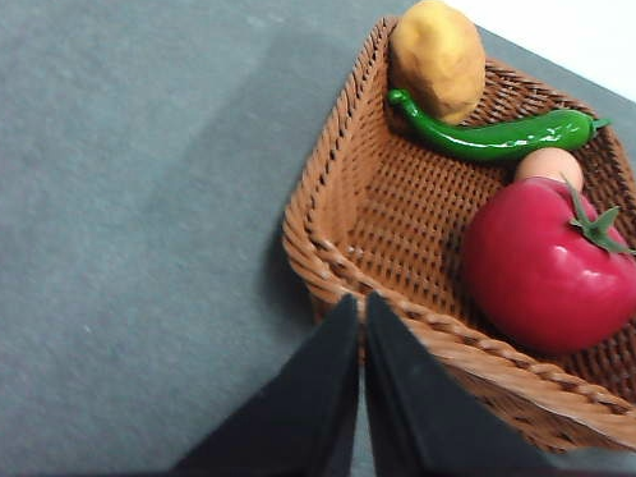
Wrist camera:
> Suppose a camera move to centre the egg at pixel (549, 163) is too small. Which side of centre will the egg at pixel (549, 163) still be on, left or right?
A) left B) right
B)
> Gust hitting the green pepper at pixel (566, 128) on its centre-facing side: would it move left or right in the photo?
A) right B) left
A)
